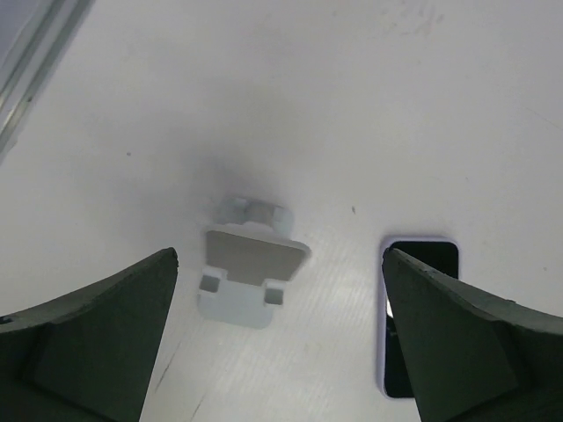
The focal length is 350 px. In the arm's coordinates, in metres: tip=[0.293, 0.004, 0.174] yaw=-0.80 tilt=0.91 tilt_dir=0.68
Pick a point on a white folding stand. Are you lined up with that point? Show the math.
White folding stand: at (249, 272)
Spot straight below the gripper: (272, 248)
Gap right in the picture ≈ -0.012 m
Gap up in the picture ≈ -0.020 m
Picture right, in the arm's axes = (cos(yaw), sin(yaw)) = (cos(-0.80), sin(-0.80)) = (0.697, -0.717)
Picture up, in the arm's axes = (-sin(yaw), cos(yaw)) = (0.717, 0.697)
Move = gap right × picture right + gap up × picture up = -0.012 × (0.697, -0.717) + (-0.020) × (0.717, 0.697) = (-0.023, -0.005) m
Target = tip + move = (0.293, 0.004) + (-0.023, -0.005) = (0.270, -0.001) m
Distance to move = √((-0.023)² + (-0.005)²) = 0.024 m
Lined up (within 0.02 m)? 0.024 ≥ 0.02, so no
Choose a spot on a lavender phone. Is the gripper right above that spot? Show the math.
Lavender phone: at (435, 256)
Spot straight below the gripper: (272, 248)
Gap right in the picture ≈ 0.159 m
Gap up in the picture ≈ -0.017 m
Picture right, in the arm's axes = (cos(yaw), sin(yaw)) = (cos(-0.80), sin(-0.80)) = (0.697, -0.717)
Picture up, in the arm's axes = (-sin(yaw), cos(yaw)) = (0.717, 0.697)
Move = gap right × picture right + gap up × picture up = 0.159 × (0.697, -0.717) + (-0.017) × (0.717, 0.697) = (0.099, -0.126) m
Target = tip + move = (0.293, 0.004) + (0.099, -0.126) = (0.392, -0.122) m
Distance to move = √(0.099² + (-0.126)²) = 0.160 m
Lined up (within 0.02 m)? 0.160 ≥ 0.02, so no
